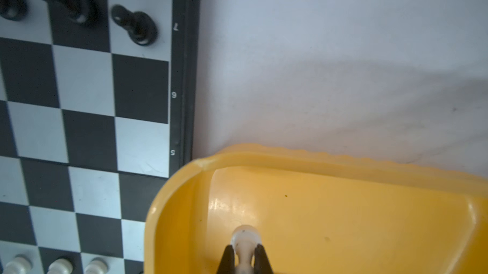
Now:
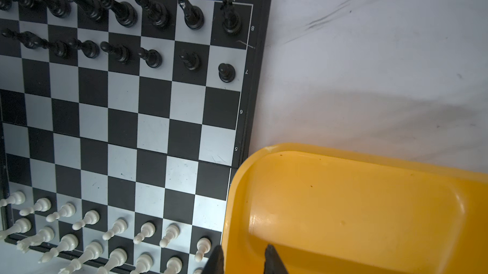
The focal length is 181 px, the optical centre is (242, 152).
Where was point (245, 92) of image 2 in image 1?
[177, 62]
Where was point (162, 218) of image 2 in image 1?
[80, 253]
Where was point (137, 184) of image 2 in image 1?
[32, 208]
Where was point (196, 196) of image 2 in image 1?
[123, 221]
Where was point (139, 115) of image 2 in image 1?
[10, 104]
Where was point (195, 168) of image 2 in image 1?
[116, 184]
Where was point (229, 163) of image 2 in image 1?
[165, 174]
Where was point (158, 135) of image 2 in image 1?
[48, 135]
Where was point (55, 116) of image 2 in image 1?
out of view
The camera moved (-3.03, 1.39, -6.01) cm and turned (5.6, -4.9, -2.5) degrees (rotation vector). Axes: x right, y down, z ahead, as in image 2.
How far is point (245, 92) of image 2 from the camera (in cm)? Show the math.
Same point in image 1: (177, 62)
Lens distortion: small, but non-square pixels can throw off triangulation
Depth by eye ≈ 17.5 cm
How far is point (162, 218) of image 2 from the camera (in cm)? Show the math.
Same point in image 1: (80, 253)
Lens distortion: small, but non-square pixels can throw off triangulation
Depth by eye ≈ 21.1 cm
